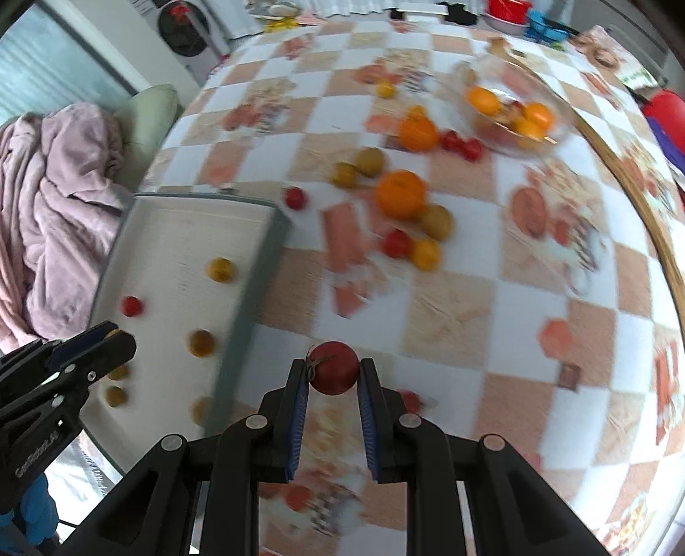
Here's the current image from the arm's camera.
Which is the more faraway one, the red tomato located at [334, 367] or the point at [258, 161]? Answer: the point at [258, 161]
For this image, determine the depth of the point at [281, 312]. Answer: 21.2 centimetres
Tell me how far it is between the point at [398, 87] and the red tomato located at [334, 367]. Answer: 30.7 centimetres
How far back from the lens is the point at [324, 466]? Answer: 16.9 centimetres
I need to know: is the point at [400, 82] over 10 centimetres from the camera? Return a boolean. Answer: true
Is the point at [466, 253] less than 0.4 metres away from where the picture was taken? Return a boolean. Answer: true
